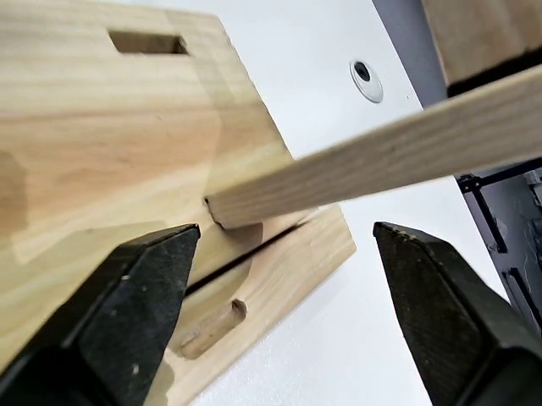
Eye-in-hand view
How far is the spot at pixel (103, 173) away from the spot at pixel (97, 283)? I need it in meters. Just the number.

0.066

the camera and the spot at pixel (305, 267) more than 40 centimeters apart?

no

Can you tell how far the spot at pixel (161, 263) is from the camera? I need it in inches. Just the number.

2.9

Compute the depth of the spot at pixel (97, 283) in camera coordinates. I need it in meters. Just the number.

0.058

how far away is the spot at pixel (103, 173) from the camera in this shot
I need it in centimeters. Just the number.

10.7

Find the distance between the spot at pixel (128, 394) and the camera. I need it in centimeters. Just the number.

6.0

